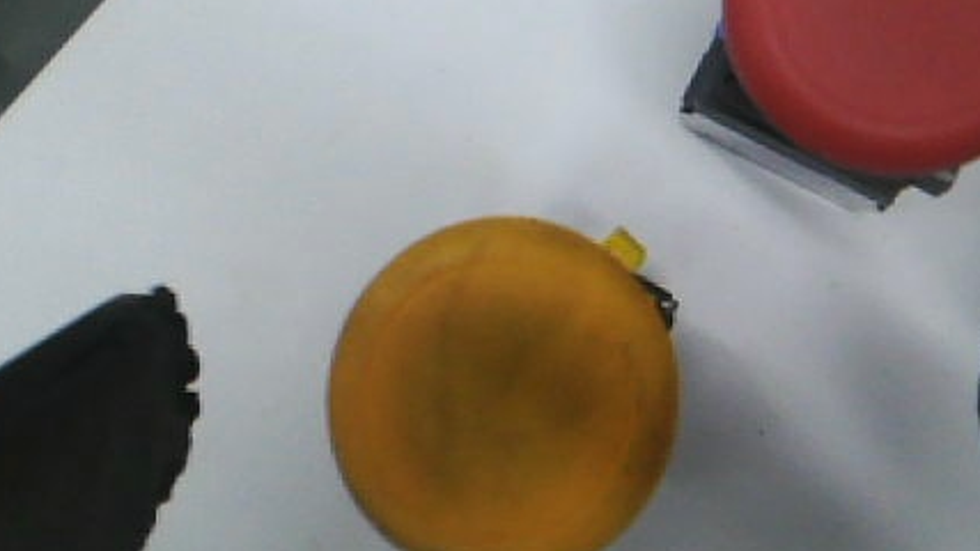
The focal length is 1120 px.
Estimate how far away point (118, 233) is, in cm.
20.0
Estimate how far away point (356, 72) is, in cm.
20.2
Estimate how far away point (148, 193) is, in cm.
20.1
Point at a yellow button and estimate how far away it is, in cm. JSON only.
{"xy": [503, 396], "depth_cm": 11.9}
